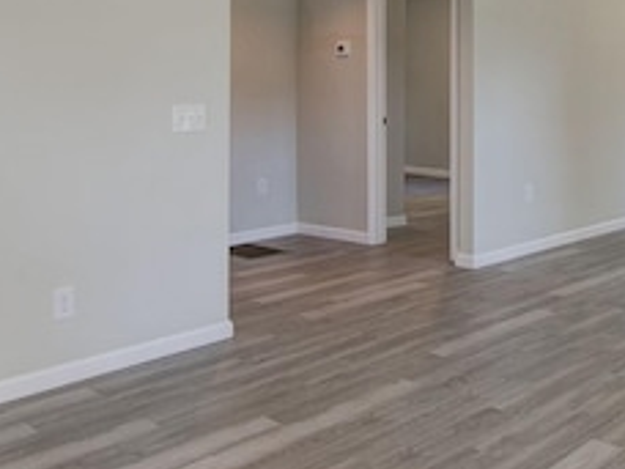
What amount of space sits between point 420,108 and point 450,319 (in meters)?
7.28

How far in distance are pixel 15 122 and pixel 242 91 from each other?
11.3ft

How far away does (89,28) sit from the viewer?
3.76m

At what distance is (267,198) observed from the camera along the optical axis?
7.19m

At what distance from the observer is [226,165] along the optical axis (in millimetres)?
4334

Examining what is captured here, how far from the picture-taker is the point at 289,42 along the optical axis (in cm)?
718

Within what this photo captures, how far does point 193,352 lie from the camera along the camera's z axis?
14.0ft

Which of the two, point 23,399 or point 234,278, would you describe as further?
point 234,278

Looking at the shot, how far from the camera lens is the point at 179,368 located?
13.2ft

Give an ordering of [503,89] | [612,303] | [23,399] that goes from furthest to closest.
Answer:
[503,89]
[612,303]
[23,399]

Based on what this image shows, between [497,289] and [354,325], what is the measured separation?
43.0 inches

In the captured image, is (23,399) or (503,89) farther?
(503,89)

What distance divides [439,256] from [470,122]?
1118 millimetres

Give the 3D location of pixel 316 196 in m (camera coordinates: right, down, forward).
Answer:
(0.07, -0.34, 7.21)

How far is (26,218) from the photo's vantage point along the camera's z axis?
3722 mm

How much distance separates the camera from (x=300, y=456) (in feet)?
10.0

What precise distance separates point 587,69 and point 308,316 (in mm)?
3331

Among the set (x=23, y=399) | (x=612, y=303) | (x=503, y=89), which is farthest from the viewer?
(x=503, y=89)

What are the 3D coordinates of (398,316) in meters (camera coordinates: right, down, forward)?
(0.50, 0.44, 4.68)

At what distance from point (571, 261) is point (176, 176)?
9.85 feet

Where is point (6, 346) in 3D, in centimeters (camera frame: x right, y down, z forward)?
(-120, 43, 375)

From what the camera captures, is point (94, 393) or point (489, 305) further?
point (489, 305)

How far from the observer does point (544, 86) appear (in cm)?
609
